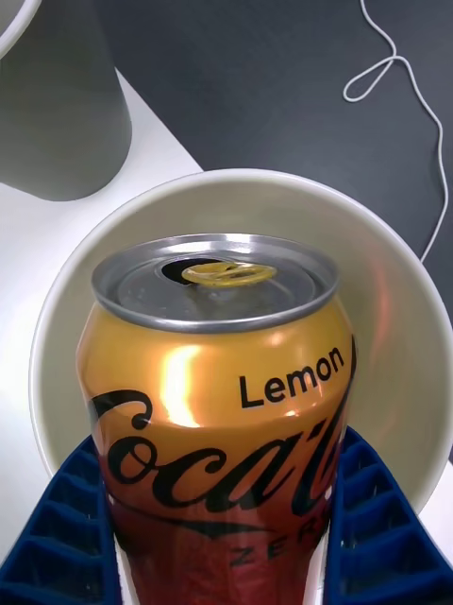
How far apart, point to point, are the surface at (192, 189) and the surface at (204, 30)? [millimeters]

528

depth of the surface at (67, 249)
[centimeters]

43.3

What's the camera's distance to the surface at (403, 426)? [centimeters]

20.3

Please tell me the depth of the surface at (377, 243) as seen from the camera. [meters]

0.189

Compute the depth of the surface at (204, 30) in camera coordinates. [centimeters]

56.3

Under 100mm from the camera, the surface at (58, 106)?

No

